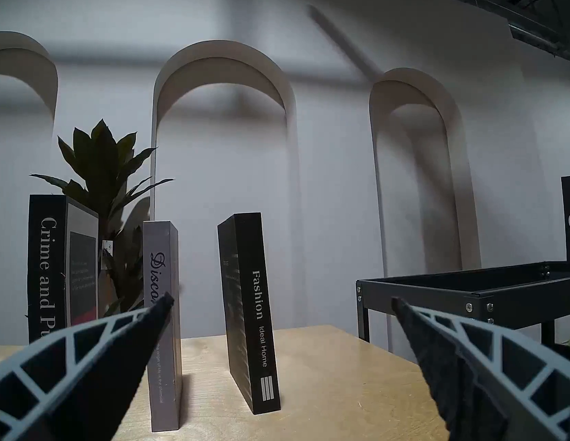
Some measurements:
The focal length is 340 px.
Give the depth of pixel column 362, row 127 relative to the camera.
About 203.0 centimeters from the camera.
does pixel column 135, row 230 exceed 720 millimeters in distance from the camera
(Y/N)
Y
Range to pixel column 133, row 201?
The camera is 159.9 centimeters from pixel column 133, row 201.
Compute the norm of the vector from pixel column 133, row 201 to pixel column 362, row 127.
Looks like 138.1 centimeters.
